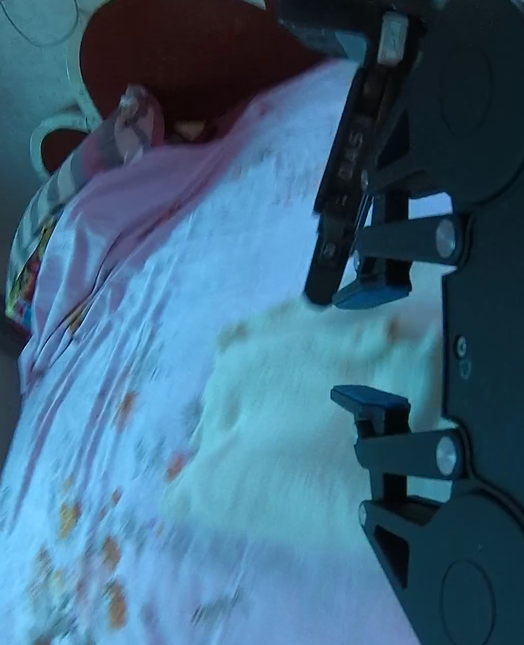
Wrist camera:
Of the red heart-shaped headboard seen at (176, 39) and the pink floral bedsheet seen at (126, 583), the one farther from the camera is the red heart-shaped headboard.
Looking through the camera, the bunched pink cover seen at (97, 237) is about 726 mm away.
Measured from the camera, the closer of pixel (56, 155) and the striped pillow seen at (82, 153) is the striped pillow seen at (82, 153).
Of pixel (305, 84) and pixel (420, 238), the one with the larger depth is pixel (305, 84).
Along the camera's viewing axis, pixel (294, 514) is 226 mm out.
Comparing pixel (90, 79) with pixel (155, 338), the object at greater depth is pixel (90, 79).
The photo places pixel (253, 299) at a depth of 406 mm.
